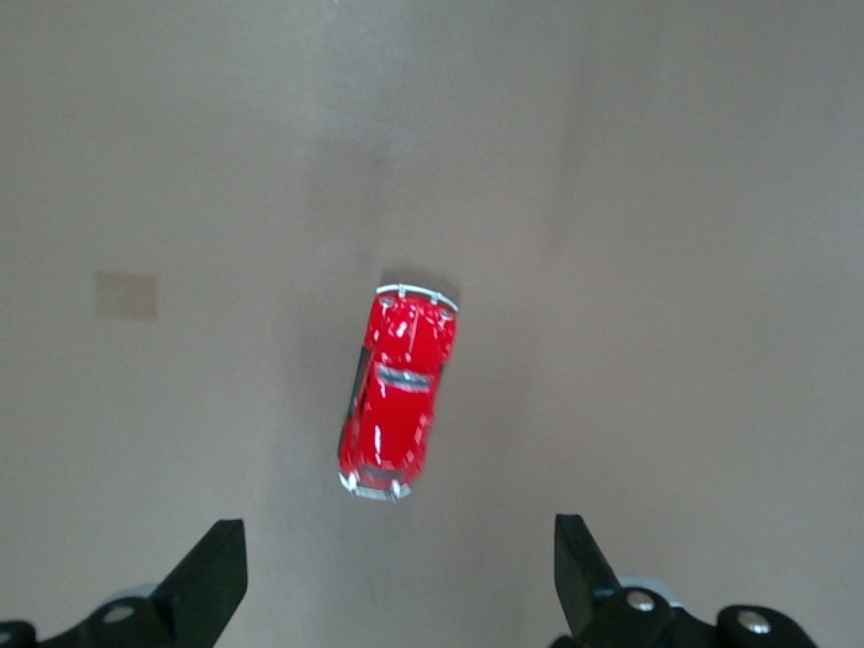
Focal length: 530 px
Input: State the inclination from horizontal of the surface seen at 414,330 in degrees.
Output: 13
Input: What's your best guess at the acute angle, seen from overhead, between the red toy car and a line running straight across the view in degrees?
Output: 75
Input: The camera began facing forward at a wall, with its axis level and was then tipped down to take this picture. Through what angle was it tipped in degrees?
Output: 77
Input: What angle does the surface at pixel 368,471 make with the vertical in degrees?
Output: 55
